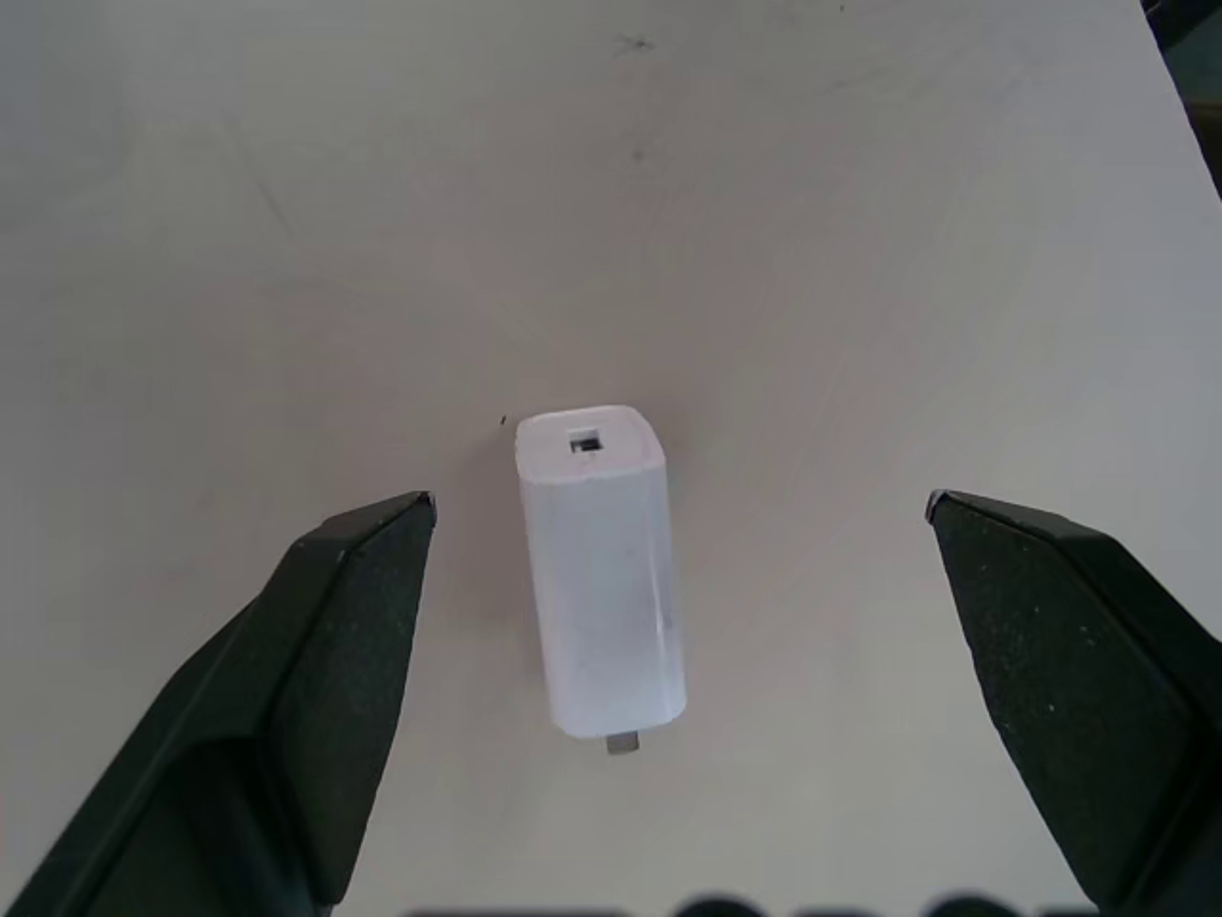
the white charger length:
5.5 centimeters.
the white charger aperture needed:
2.2 centimeters.
